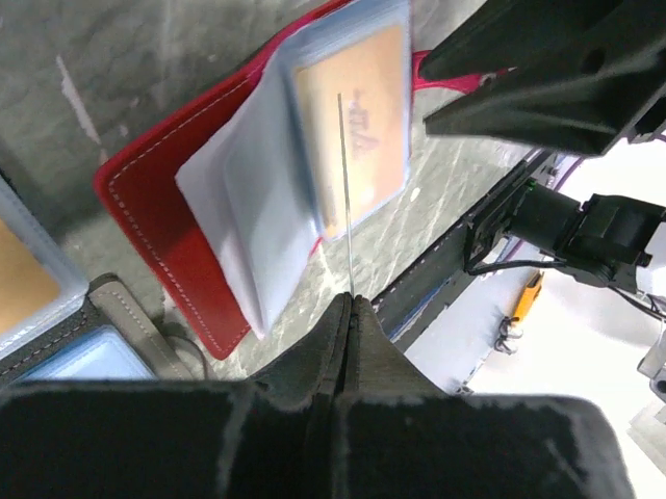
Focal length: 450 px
Would you say pixel (186, 274) or pixel (60, 254) is farther from the camera? Return JSON. -> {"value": "pixel (186, 274)"}
How much distance separates the camera from pixel (625, 311)? Answer in cm. Return JSON. -> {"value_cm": 86.1}
Say the depth of pixel (280, 152). Answer in cm. Return JSON. -> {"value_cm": 16.8}
